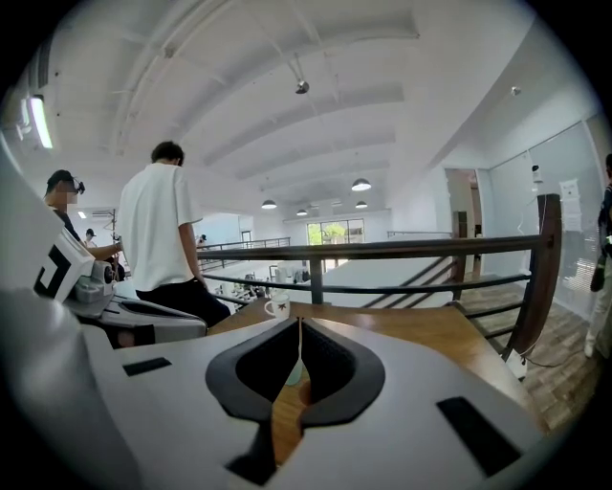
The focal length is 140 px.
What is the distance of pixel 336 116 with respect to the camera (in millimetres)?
2486

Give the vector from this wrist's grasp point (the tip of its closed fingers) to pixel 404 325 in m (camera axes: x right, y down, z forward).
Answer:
(0.385, 0.242, 0.321)

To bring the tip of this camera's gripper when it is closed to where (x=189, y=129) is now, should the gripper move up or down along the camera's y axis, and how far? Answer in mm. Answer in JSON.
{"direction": "up", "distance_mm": 2563}

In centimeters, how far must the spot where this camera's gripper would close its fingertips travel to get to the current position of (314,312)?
57.2

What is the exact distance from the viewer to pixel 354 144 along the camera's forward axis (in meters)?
3.327

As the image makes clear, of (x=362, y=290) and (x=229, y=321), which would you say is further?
(x=362, y=290)

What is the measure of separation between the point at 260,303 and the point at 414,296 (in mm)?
2176

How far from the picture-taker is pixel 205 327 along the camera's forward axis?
0.101 m

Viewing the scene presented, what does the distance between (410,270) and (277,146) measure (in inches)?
157.31

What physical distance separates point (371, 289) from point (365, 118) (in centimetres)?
374.7

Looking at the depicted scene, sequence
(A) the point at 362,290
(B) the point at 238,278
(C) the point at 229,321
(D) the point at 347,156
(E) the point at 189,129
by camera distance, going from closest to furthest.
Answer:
(C) the point at 229,321 → (A) the point at 362,290 → (B) the point at 238,278 → (E) the point at 189,129 → (D) the point at 347,156

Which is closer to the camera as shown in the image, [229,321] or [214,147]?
[229,321]

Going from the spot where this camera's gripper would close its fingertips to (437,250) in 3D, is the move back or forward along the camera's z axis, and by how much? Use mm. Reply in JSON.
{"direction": "forward", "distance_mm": 420}

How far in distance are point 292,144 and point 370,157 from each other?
7.456ft

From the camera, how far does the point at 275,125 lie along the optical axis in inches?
105.26

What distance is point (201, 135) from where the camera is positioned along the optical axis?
240.4 cm

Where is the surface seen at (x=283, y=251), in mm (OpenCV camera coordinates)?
(-110, 31, 826)

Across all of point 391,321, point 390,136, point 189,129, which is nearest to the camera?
point 391,321

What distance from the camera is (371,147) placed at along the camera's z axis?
3333mm

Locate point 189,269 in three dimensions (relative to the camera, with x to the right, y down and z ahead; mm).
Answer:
(-562, 117, 611)

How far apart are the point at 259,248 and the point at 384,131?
4.163m

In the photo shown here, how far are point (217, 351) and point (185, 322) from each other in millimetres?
63

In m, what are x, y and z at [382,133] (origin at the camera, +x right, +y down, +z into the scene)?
(2.043, -2.857, 2.846)

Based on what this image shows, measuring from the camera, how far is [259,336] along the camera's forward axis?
76 millimetres

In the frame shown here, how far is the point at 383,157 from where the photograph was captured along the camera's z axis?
11.533ft

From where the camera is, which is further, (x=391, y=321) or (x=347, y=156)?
(x=347, y=156)

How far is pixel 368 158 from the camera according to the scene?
3.647m
